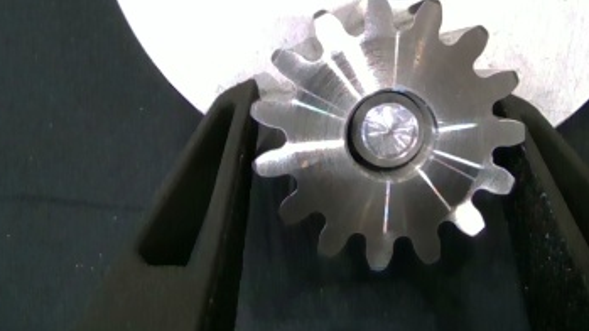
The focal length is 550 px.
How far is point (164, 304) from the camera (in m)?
0.070
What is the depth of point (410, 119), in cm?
10.0
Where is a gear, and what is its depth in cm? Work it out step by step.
Position in the image: (395, 132)
Opposite edges: (315, 17), (446, 220)
Span in pixels = √((446 − 315)² + (220 − 17)²) = 242 px
True span ≈ 4.5 cm
Depth = focal length × true span ÷ span in pixels = 550 × 4.5 ÷ 242 = 10.2 cm
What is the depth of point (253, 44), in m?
0.123
